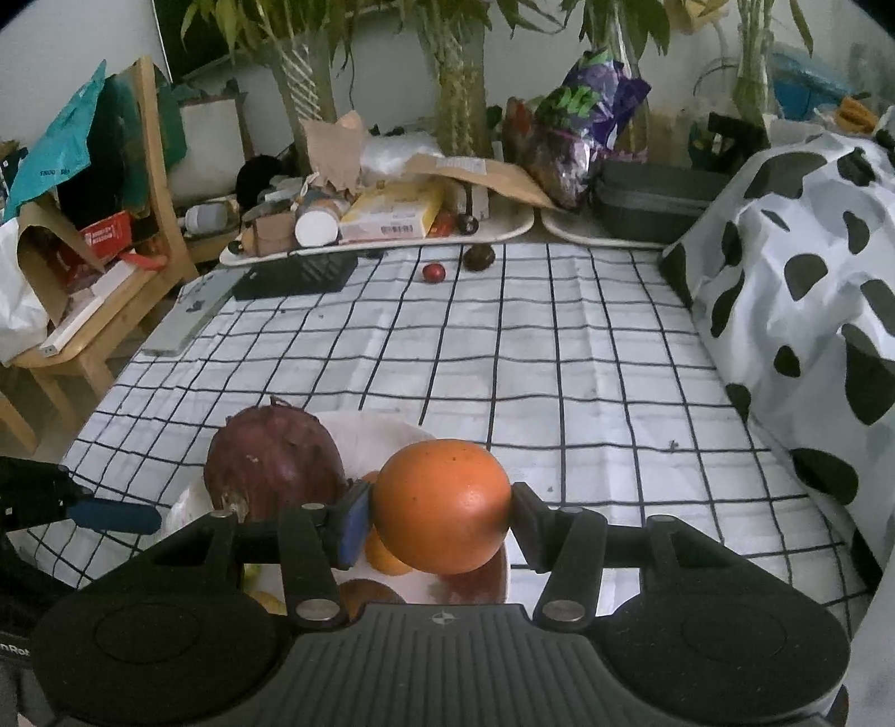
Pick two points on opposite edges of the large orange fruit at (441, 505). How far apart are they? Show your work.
Physical size ~ 4.4 cm
Edges: (441, 439), (441, 576)
Apparent size = 576 - 439 = 137 px
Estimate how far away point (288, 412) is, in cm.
20.7
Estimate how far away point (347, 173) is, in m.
0.491
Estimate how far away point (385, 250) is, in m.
0.465
